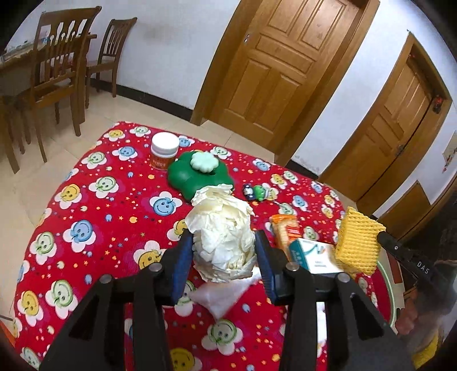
Edge to edge, the paper wad at (218, 221) spans 1.5 inches.
Depth-wise, of the orange snack packet at (286, 228) and the paper wad at (218, 221), the nearer is the paper wad.
The 3D distance between the orange snack packet at (286, 228) and the white-lidded jar at (164, 143) comes to 8.0 inches.
